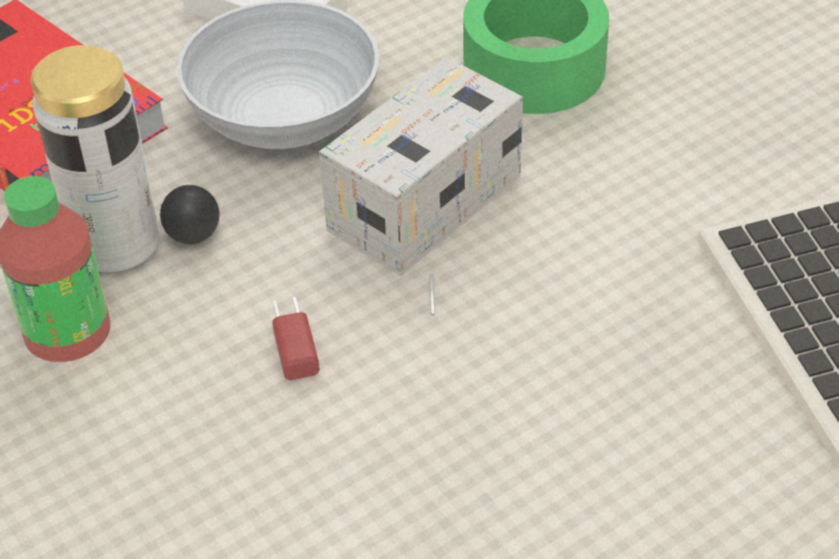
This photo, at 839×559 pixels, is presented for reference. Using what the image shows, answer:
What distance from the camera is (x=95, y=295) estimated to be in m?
0.995

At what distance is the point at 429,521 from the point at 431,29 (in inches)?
18.08

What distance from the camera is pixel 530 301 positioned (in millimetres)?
1036

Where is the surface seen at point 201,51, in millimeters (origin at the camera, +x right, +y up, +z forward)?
(-158, 166, 1165)

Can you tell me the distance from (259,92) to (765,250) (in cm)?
39.0

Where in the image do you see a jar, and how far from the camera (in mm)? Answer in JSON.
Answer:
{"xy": [96, 152], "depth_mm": 982}

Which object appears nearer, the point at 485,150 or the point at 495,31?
the point at 485,150

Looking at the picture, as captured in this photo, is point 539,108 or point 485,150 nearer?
point 485,150

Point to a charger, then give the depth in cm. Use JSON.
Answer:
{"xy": [295, 344], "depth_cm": 99.1}

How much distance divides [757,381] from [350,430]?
0.251 m

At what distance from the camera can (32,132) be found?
1.122 m

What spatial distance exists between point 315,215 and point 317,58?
15.3 centimetres

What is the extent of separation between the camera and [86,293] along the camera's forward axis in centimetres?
98.3

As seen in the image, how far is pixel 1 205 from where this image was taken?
1112 mm

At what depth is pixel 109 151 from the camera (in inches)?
38.83

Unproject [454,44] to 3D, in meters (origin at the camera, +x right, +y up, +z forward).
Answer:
(0.026, 0.179, 1.223)

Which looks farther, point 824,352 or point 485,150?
point 485,150

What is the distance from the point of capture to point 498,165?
1085 mm

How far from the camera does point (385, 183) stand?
39.74 inches
